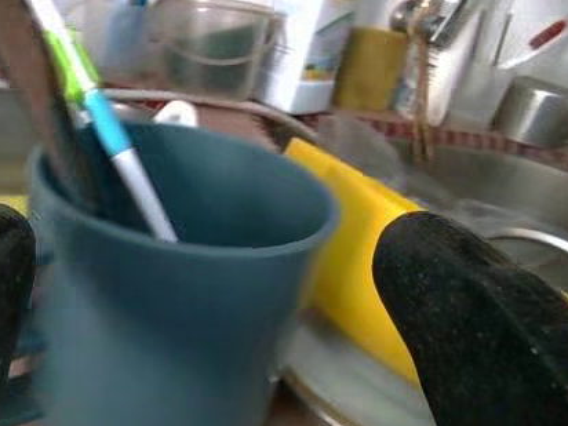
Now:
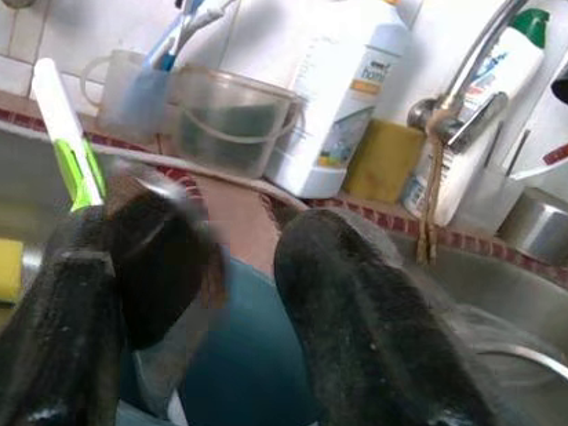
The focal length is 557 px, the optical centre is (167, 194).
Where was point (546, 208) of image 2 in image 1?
[537, 94]
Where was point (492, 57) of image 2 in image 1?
out of view
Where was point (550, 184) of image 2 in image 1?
[539, 69]
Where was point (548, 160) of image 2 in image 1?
[533, 44]
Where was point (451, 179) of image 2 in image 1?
[439, 77]
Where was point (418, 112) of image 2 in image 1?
[399, 15]
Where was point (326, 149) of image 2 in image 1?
[310, 62]
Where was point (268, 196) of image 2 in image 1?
[259, 116]
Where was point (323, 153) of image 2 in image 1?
[308, 66]
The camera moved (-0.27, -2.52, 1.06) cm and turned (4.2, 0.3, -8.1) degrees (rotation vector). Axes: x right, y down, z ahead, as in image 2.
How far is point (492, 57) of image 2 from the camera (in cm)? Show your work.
Same point in image 1: out of view, so can't triangulate
Depth: about 58.6 cm
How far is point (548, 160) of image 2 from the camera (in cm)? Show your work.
Same point in image 1: (533, 44)
Lens distortion: small
Without the rotation = (533, 44) rotated by (-4.2, -0.3, 8.1) degrees = (538, 139)
Disparity in y = 139 - 160 = -21 px
Pixels from centre = 139 - 194 = -55 px
Depth = (focal length * move down - pixels from centre * move ahead) / disparity = (557 * (-2.52) - (-55) * 1.06) / (-21) = (-1403.64 - (-58.3)) / (-21) = -1345.34 / (-21) = 64.1 cm
